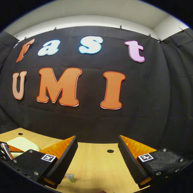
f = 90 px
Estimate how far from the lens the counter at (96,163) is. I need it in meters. 0.374 meters or so.
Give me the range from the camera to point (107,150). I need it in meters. I'd say 0.538 meters.
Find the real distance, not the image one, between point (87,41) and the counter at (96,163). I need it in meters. 0.953 meters
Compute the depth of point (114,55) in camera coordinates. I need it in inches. Point (114,55) sits about 22.3 inches away.
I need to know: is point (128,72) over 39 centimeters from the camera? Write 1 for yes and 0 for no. 1
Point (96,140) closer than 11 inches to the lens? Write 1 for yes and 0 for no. 0
